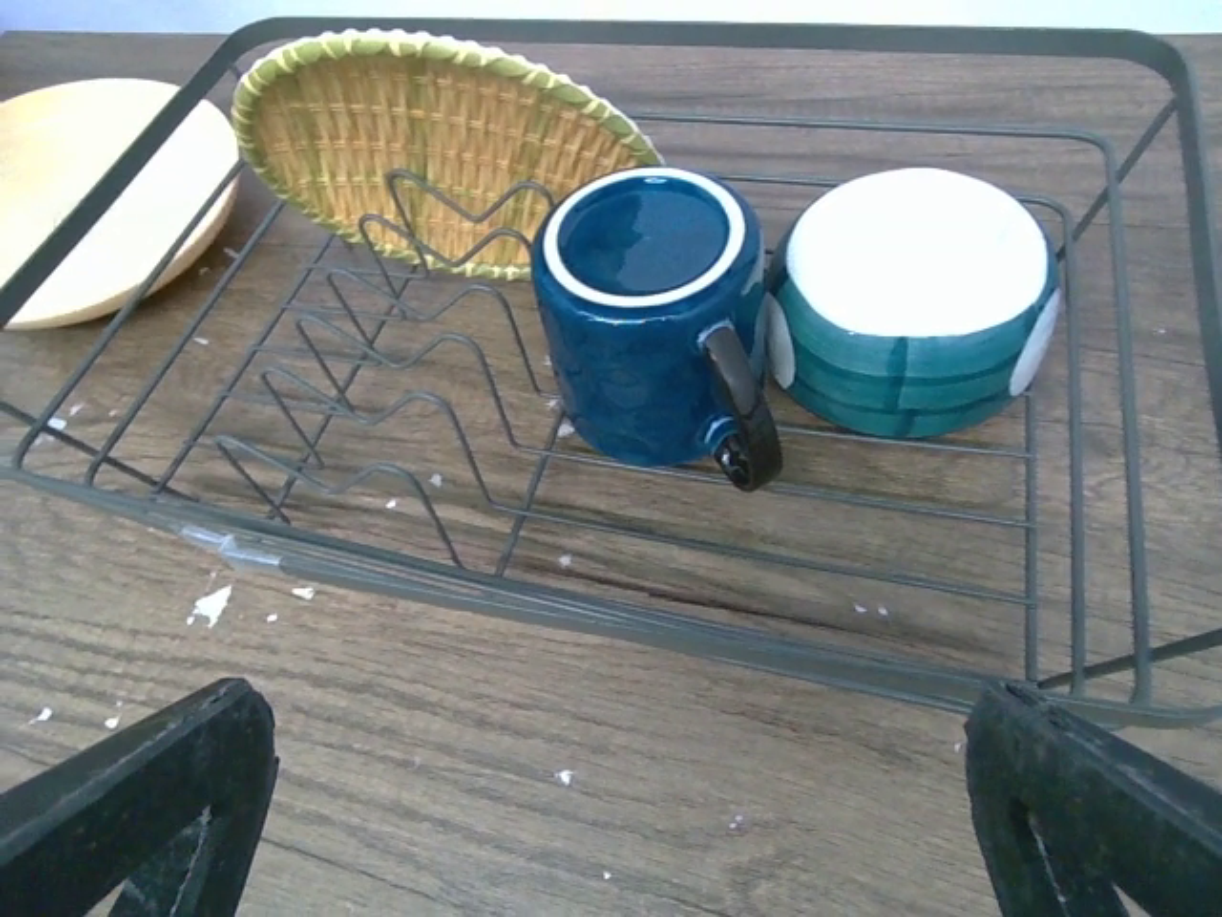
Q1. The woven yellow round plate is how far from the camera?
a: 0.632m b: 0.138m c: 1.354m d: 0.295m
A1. d

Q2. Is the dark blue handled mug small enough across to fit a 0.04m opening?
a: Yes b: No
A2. b

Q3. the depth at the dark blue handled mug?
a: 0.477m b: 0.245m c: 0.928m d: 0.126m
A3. b

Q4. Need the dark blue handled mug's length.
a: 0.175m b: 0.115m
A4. b

